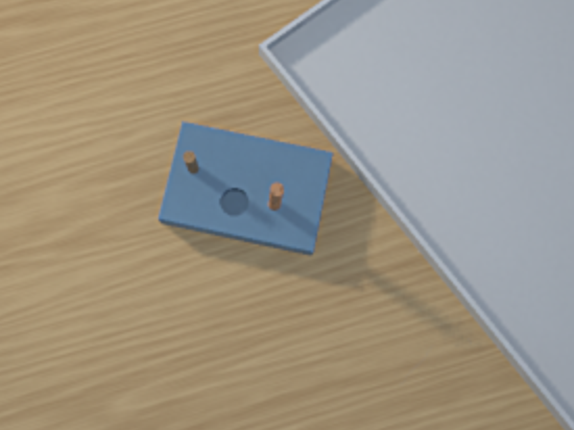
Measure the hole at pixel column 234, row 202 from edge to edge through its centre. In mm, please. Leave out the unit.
15
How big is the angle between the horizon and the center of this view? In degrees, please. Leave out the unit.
80
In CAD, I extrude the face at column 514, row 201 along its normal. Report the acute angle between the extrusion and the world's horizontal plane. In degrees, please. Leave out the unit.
90
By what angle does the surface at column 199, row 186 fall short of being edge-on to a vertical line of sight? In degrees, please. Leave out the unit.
90
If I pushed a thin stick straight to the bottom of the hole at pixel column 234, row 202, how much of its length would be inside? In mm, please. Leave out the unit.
6
